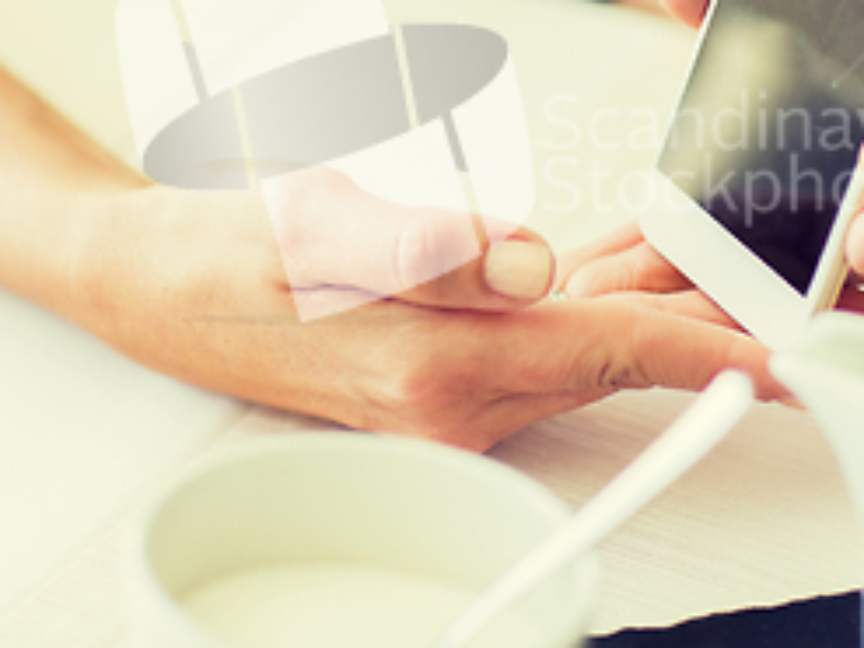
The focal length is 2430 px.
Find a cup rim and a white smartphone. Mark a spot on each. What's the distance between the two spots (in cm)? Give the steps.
Cup rim: pixel (351, 446), depth ≈ 43.3 cm
White smartphone: pixel (830, 5), depth ≈ 53.7 cm
Difference in the image plane ≈ 12.8 cm
Depth difference = 53.7 − 43.3 = 10.4 cm
Total distance = √(difference in the image plane² + depth difference²) = √(12.8² + 10.4²) = 16.5 cm
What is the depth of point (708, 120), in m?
0.58
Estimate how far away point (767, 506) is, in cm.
52.1
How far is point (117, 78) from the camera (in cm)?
68.7
